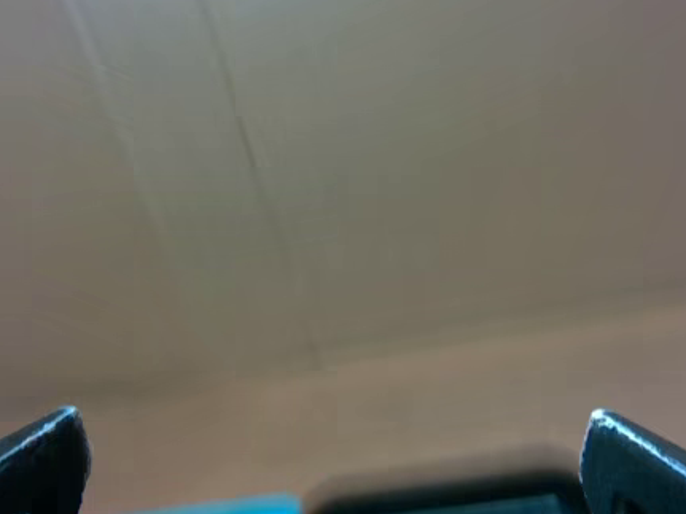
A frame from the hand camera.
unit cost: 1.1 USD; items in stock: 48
Which one is closer up, the spot at (215,452) or the spot at (457,513)? Answer in JSON.
Answer:
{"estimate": "spot at (457,513)"}
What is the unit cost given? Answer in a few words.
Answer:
1.1 USD
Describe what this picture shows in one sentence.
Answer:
A blurry close view of a plain brownish-beige surface, with two dark gripper fingertips at the lower corners and parts of a bright blue object and a black object at the bottom edge.
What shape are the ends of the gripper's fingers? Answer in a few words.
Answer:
Angled, with rounded tips
Is the spot at (670,276) less than 34 centimeters out from the lens? Answer in JSON.
Answer:
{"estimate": false}
If I'm looking through this camera, how far away is the spot at (144,295) (cm)? Answer in JSON.
Answer:
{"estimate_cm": 67.5}
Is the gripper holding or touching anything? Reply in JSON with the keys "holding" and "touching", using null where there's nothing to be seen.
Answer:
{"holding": null, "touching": null}
